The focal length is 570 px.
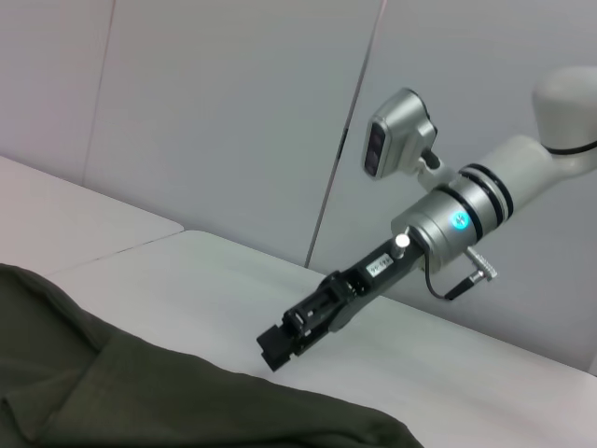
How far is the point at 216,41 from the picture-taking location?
31.48 inches

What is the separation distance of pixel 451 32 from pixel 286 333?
459 mm

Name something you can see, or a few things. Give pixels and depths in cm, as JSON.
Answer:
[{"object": "pale wall", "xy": [234, 112], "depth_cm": 80.8}]

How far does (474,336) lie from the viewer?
71.6cm

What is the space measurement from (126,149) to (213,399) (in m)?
0.558

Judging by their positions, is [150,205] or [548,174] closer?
[548,174]

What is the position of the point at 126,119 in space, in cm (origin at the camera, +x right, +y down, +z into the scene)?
(-25.0, -16.4, 86.0)

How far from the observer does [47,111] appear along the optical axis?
896 millimetres

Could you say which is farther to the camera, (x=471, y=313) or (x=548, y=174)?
(x=471, y=313)

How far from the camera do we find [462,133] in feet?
2.374

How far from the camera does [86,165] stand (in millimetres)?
892

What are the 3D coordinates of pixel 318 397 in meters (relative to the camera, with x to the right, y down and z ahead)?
(0.019, 0.124, 0.418)

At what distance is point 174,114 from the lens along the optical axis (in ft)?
2.741

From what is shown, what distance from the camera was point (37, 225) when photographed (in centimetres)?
68.2

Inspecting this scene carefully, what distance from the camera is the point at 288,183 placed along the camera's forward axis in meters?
0.801

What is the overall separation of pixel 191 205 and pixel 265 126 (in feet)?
0.544

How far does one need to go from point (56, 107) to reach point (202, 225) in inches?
11.76

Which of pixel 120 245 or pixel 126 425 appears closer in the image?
pixel 126 425
